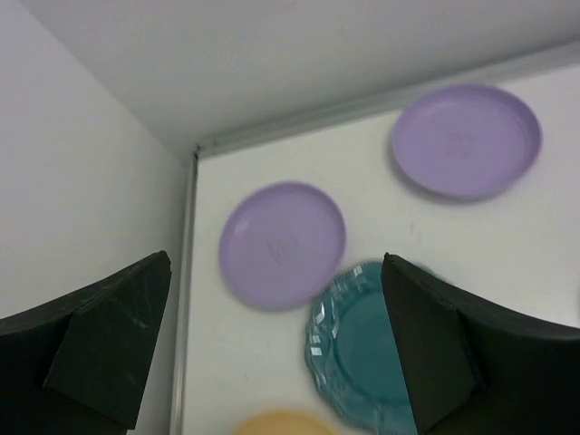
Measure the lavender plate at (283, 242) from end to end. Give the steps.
Physical size ~ 19.8 cm
Opposite edges: (252, 304), (311, 186)
Size in pixels = sqrt((311 - 252)**2 + (304 - 186)**2) = 132 px
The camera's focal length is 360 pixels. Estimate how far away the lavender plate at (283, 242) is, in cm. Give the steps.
Distance from the camera = focal length * physical size / size in pixels = 360 * 19.8 / 132 = 54.0 cm
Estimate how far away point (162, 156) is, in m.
0.731
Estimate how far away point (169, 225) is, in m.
0.706
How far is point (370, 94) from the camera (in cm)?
64.6
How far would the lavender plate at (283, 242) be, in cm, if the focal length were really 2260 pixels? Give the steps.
Distance from the camera = focal length * physical size / size in pixels = 2260 * 19.8 / 132 = 339.0 cm
